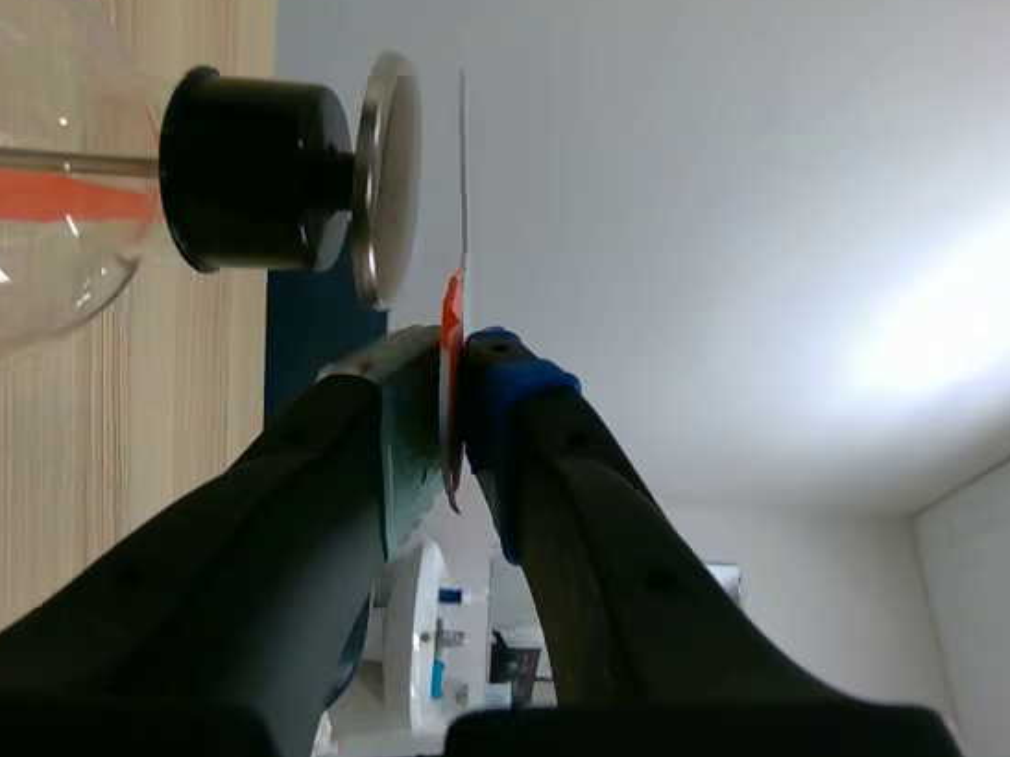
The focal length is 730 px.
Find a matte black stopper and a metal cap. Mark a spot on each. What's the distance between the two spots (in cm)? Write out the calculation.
Matte black stopper: pixel (248, 167), depth: about 12.6 cm
Metal cap: pixel (388, 176), depth: about 12.5 cm
Gap across the image: about 2.5 cm
Depth gap = 12.6 - 12.5 = 0.1 cm
Distance = sqrt(gap across the image^2 + depth gap^2) = sqrt(2.5^2 + 0.1^2) = 2.5 cm
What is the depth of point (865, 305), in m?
1.63
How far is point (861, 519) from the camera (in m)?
2.81
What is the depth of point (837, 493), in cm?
265.4
